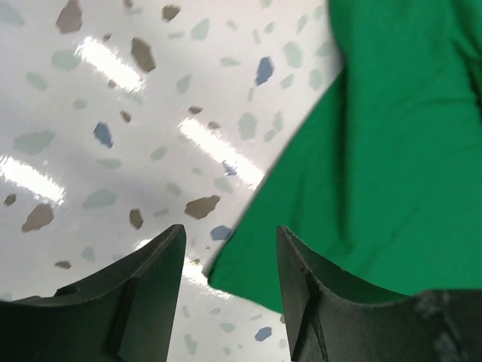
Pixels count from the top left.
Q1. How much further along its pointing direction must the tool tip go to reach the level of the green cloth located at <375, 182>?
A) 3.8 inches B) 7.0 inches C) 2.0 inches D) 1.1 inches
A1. A

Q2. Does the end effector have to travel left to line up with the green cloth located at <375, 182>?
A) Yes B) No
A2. B

